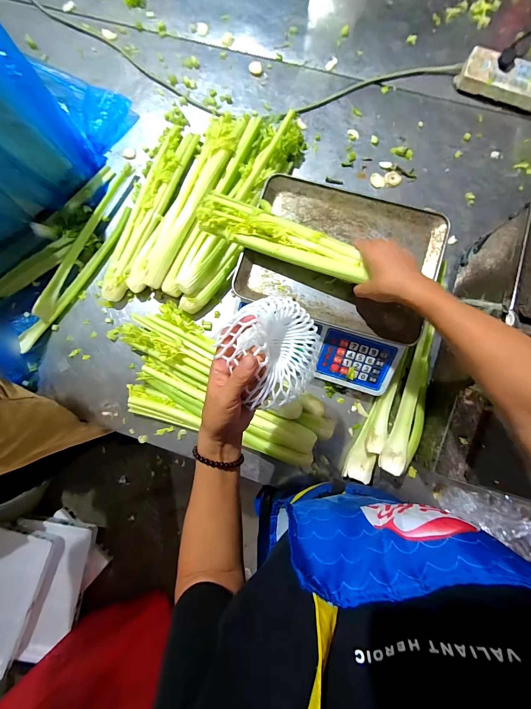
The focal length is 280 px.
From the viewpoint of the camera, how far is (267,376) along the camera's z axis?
1.027 feet

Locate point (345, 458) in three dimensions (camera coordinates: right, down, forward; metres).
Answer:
(0.156, 0.203, 0.546)

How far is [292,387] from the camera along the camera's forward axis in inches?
12.70

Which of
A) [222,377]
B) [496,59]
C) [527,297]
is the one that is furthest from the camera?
[496,59]

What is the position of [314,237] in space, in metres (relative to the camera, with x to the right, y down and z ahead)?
(0.081, -0.192, 0.458)

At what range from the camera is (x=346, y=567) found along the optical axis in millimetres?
228

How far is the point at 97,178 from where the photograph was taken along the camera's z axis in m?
0.627

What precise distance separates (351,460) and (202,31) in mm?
996

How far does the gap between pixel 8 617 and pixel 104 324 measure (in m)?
1.376

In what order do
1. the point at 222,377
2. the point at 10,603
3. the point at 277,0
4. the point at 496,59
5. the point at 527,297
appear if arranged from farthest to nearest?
the point at 10,603, the point at 277,0, the point at 496,59, the point at 527,297, the point at 222,377

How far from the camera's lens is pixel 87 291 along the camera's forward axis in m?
0.615

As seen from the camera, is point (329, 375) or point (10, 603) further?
point (10, 603)

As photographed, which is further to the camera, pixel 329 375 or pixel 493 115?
pixel 493 115

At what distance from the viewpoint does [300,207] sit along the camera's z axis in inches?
19.75

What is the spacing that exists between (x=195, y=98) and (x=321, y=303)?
571 millimetres

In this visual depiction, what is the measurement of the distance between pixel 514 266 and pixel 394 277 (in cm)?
19.9

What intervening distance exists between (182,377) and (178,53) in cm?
74.3

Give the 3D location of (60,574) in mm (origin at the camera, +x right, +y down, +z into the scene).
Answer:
(-858, 919, 1166)

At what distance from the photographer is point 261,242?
0.461 meters

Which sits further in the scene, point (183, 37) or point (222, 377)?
point (183, 37)

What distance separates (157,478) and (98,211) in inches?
44.35

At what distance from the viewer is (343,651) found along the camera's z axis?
18.3cm

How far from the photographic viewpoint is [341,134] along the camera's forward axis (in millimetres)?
601
